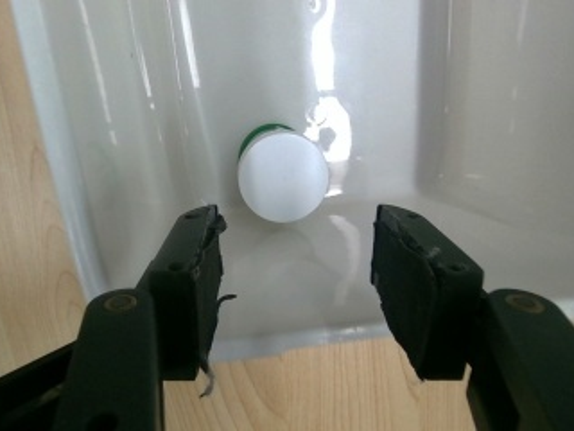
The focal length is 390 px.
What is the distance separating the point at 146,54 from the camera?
0.661 ft

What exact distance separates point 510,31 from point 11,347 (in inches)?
13.74

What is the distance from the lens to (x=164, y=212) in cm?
22.5

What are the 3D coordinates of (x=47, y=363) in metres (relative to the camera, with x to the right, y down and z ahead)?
(-0.040, 0.025, 0.063)

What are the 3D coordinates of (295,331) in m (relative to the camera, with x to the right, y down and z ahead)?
(0.002, 0.035, 0.118)

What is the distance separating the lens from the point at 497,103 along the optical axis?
0.724 ft

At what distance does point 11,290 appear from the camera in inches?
9.10

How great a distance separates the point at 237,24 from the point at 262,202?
102 mm

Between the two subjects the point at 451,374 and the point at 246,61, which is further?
the point at 246,61

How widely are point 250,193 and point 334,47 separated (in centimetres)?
10.2

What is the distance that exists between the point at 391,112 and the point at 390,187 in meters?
0.04

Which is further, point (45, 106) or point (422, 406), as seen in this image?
point (422, 406)

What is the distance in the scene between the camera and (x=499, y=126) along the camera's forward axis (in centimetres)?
22.2

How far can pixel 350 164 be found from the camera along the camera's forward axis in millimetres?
232

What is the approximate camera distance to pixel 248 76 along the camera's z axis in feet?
0.69

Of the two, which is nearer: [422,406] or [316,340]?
[316,340]

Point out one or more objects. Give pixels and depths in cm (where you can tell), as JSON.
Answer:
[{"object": "small bottle", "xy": [282, 176], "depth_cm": 16.7}, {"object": "white tub", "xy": [110, 108]}]

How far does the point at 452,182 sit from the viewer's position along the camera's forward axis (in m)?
0.24
